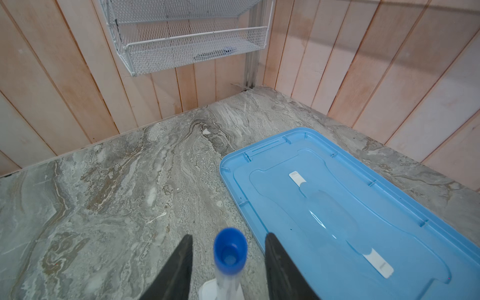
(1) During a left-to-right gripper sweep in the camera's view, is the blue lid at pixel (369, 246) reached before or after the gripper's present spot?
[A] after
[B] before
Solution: [A]
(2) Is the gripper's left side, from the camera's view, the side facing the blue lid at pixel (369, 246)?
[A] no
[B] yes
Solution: [A]
